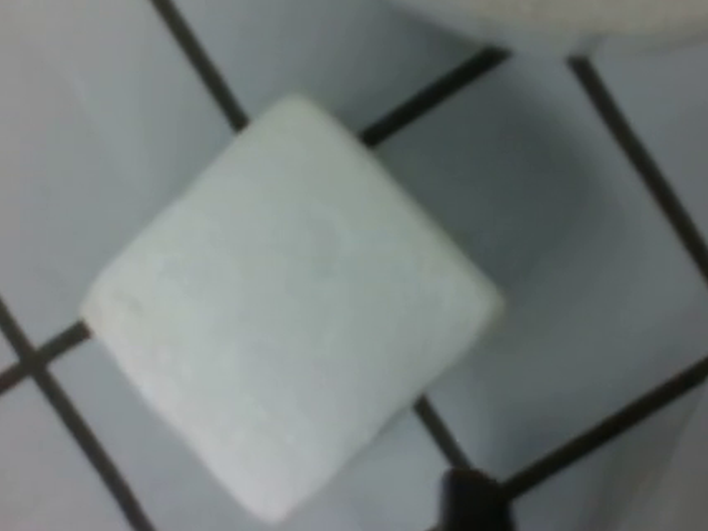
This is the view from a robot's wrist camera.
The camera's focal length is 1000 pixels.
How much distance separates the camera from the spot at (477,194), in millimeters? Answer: 151 millimeters.
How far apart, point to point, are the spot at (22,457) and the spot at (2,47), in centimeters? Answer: 6.3 centimeters.
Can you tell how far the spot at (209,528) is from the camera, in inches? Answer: 6.1 inches.
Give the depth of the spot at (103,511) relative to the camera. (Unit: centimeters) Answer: 15.5 centimeters.
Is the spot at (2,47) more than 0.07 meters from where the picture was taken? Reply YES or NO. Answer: YES.
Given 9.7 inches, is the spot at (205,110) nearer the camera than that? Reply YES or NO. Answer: YES.
